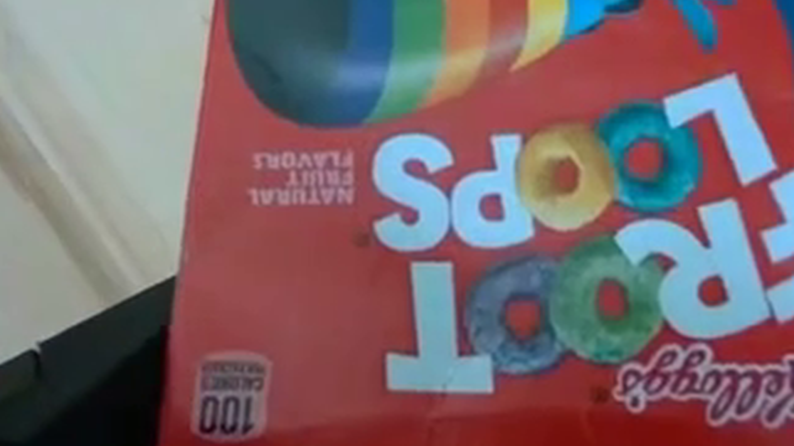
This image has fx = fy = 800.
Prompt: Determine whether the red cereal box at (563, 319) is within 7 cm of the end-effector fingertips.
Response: Yes.

